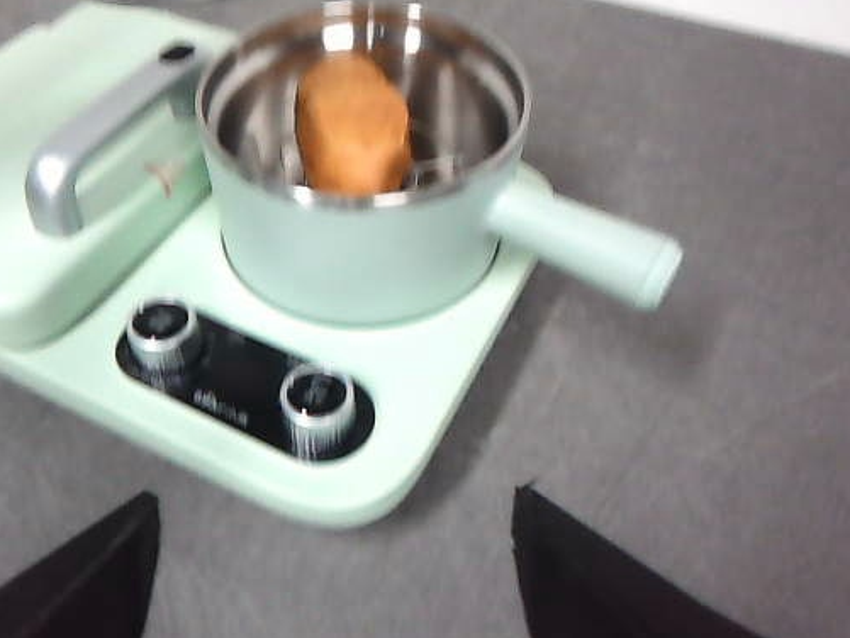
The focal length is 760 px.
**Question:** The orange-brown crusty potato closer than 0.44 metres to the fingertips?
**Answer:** Yes

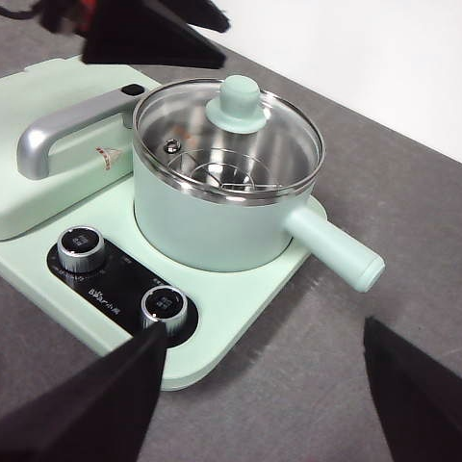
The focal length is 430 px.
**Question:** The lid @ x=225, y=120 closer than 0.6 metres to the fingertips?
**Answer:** Yes

